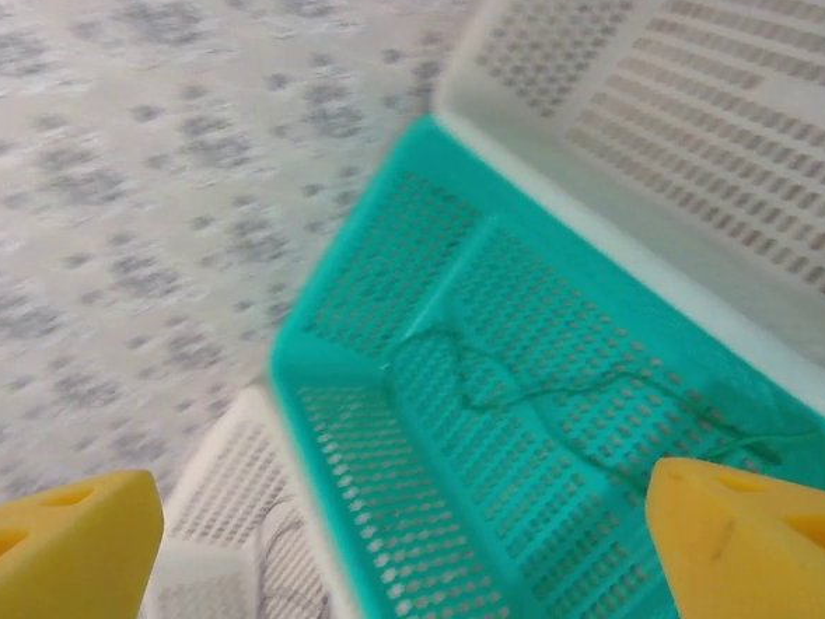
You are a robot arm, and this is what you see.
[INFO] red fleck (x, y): not visible
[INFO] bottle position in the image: not in this picture
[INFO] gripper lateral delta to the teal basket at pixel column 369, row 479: left 21 millimetres
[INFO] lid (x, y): can't see any lid
